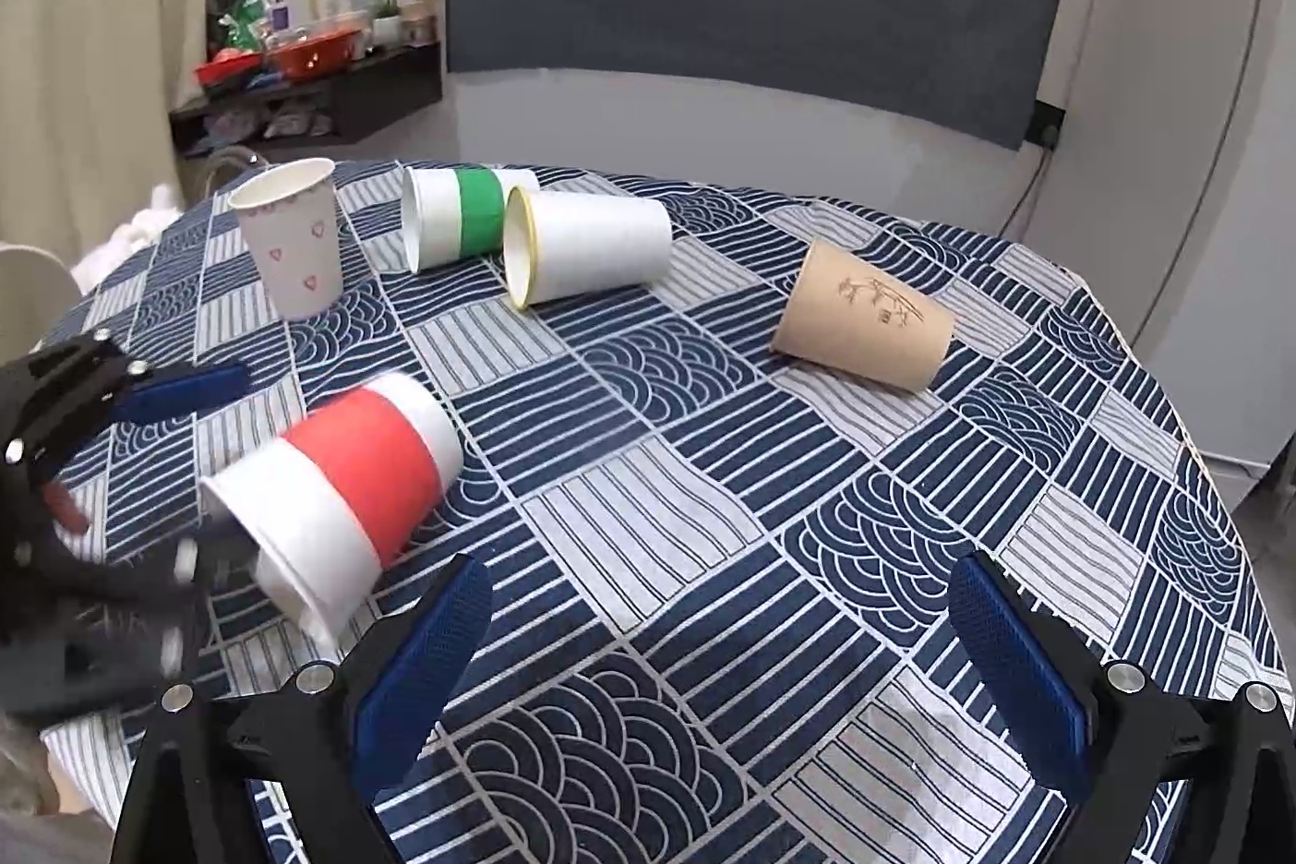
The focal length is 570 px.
the brown cup near 850,316 how wide
approximately 5.5 cm

How far are the brown cup near 850,316 and the heart-print cup near 286,208 from each other?
approximately 31.6 cm

